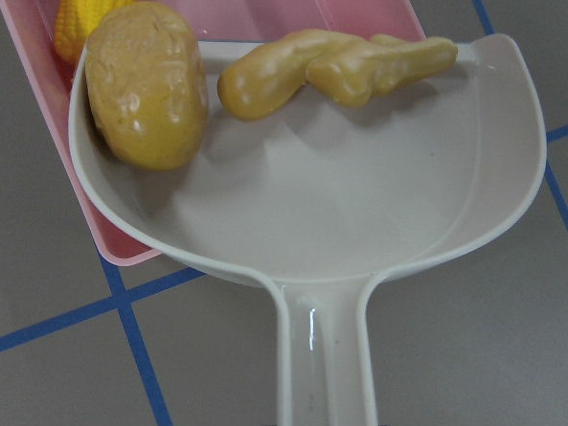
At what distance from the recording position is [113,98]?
196 mm

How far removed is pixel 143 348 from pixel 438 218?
23.7cm

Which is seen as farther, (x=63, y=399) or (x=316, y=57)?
(x=63, y=399)

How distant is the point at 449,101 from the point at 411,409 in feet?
0.845

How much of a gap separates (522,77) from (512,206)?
0.082 meters

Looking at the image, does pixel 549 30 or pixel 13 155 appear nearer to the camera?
pixel 13 155

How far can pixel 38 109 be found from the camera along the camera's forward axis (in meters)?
0.344

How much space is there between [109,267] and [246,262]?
0.573 feet

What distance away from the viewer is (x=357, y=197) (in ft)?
0.742

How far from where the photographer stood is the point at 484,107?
0.798ft

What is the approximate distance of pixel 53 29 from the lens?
348 mm

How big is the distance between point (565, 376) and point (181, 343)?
1.129ft

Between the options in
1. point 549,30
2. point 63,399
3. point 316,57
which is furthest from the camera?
point 549,30

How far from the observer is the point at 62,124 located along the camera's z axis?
0.881 feet

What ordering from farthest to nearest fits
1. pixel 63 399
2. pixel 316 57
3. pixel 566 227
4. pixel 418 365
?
pixel 566 227 > pixel 418 365 > pixel 63 399 > pixel 316 57

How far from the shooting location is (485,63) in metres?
0.248

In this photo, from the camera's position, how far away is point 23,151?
0.338 meters

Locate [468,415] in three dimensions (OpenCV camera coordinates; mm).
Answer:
(158, 174, 378)

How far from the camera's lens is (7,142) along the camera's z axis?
1.104ft

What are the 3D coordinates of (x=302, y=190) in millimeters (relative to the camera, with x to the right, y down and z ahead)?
(9, -11, 225)

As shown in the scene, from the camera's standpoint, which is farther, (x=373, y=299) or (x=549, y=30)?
(x=549, y=30)

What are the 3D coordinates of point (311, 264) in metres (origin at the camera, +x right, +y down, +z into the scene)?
(0.013, 0.024, 0.210)

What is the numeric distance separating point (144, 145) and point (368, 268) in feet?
0.383
